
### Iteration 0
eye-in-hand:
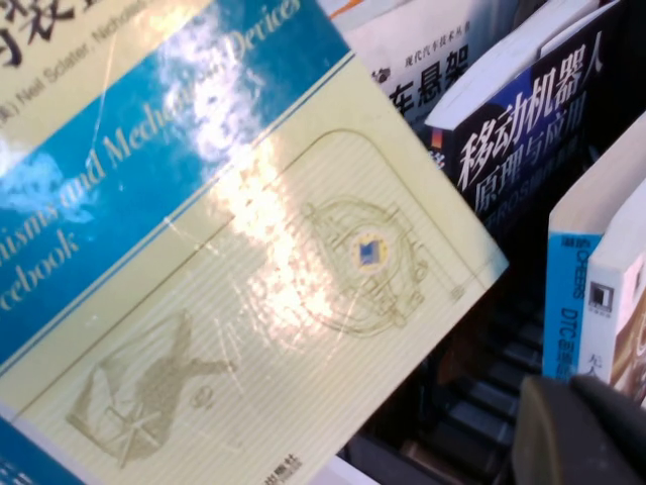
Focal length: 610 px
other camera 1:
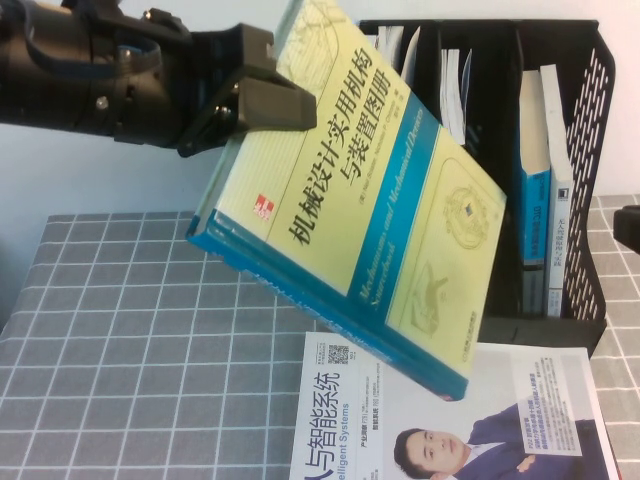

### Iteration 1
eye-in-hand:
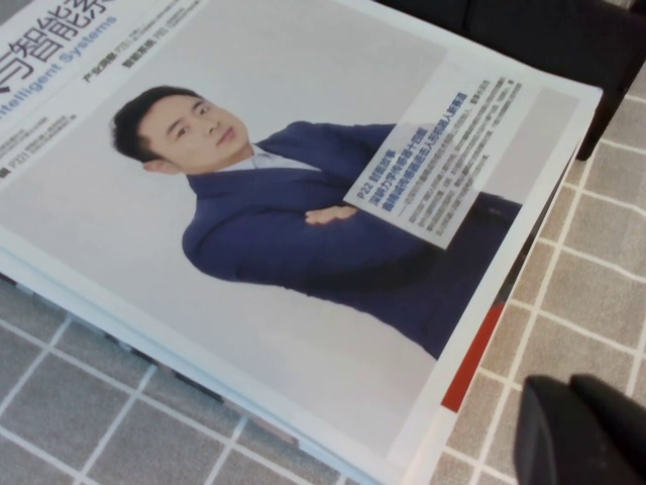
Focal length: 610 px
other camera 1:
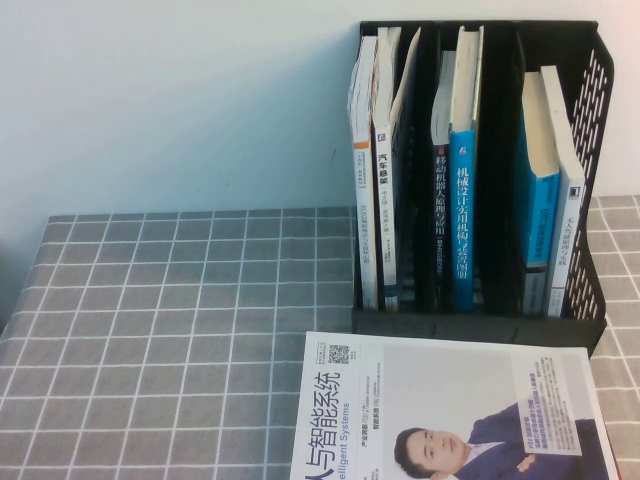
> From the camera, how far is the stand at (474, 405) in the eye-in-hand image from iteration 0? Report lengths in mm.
420 millimeters
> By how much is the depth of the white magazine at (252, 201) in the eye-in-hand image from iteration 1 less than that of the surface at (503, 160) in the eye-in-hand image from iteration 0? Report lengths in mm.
50 millimeters
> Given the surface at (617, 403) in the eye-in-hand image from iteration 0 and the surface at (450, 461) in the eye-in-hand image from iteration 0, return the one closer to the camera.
The surface at (617, 403) in the eye-in-hand image from iteration 0
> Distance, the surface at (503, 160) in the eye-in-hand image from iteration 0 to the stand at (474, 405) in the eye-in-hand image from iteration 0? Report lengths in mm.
180 millimeters
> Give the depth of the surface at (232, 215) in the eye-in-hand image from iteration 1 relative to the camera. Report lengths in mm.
270 millimeters
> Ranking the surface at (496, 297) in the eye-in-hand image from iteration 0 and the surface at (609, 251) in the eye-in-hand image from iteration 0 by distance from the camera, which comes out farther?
The surface at (496, 297) in the eye-in-hand image from iteration 0
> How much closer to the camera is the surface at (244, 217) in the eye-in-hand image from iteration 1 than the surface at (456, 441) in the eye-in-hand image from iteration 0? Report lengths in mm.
143 millimeters
